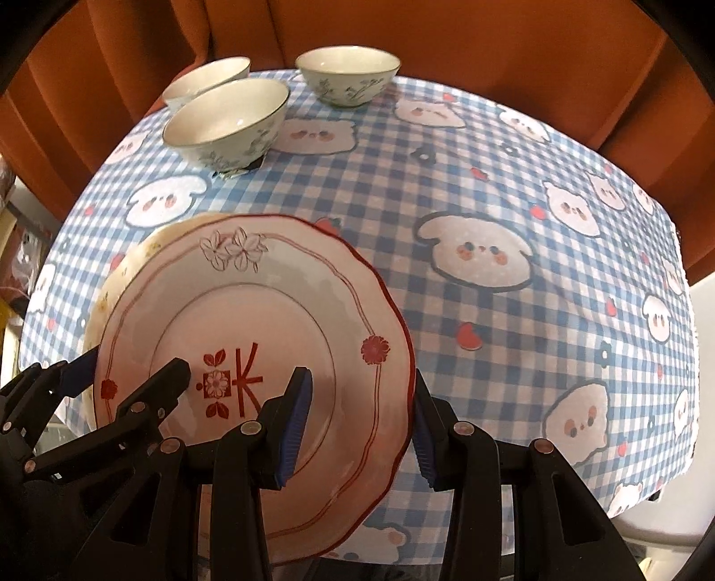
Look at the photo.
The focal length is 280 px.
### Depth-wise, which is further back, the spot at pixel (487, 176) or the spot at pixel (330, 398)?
the spot at pixel (487, 176)

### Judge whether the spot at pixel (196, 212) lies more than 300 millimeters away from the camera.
nope

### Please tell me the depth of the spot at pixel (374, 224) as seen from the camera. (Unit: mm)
225 millimeters

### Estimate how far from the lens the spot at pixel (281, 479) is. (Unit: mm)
64 millimeters

